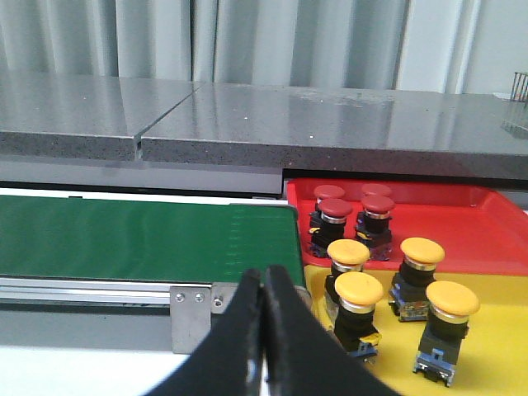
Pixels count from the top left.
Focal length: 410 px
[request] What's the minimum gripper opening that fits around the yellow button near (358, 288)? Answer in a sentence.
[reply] The yellow button near (358, 288) has a width of 3.6 centimeters.
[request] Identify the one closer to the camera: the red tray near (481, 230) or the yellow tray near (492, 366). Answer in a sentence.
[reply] Between the red tray near (481, 230) and the yellow tray near (492, 366), the one that comes first in depth is the yellow tray.
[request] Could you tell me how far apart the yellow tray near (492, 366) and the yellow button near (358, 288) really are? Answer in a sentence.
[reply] The real-world distance between the yellow tray near (492, 366) and the yellow button near (358, 288) is approximately 14.3 centimeters.
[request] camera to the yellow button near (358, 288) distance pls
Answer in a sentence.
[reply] The camera sees the yellow button near (358, 288) at a depth of 31.7 centimeters.
